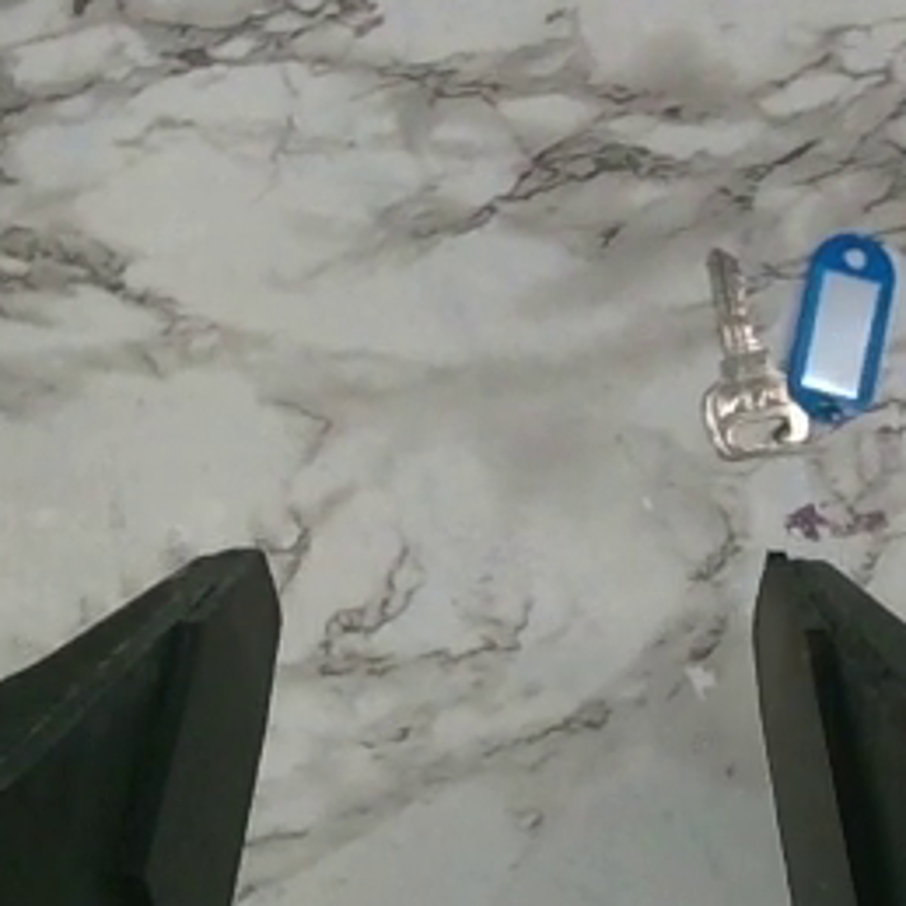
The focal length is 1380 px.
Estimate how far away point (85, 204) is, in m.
0.334
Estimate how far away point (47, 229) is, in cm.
33.2
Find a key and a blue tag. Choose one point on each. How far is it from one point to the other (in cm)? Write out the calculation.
Key: at (753, 418), depth ≈ 33.8 cm
Blue tag: at (855, 278), depth ≈ 34.3 cm
Offset in the image plane ≈ 4.4 cm
Depth offset = 34.3 − 33.8 = 0.5 cm
Straight-line distance = √(offset in the image plane² + depth offset²) = √(4.4² + 0.5²) = 4.4 cm
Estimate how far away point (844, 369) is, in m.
0.339
